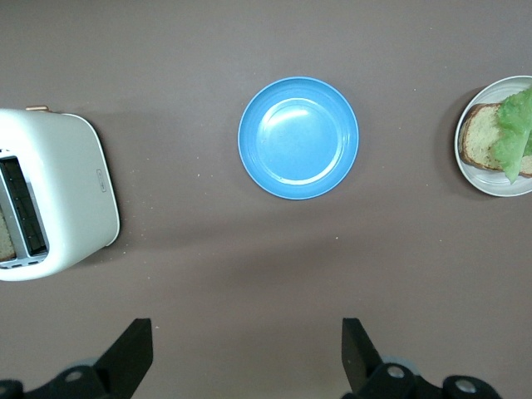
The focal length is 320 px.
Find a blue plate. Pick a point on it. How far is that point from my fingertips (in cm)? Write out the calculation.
Where the fingertips would meet: pixel (248, 324), depth ≈ 16.4 cm
Blue plate: pixel (298, 132), depth ≈ 54.2 cm
Forward = object depth - fingertip depth = 54.2 - 16.4 = 37.8 cm
Right of the fingertips ≈ 6.0 cm
Down from the fingertips ≈ -18.1 cm
Distance = √(forward² + right² + down²) = √(37.8² + 6.0² + (-18.1)²) = 42.3 cm
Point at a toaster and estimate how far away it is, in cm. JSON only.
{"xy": [60, 218], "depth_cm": 41.4}
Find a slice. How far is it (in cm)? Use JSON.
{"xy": [479, 132], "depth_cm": 53.4}
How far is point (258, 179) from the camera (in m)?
0.545
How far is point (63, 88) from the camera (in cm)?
53.2
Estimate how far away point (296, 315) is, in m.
0.613
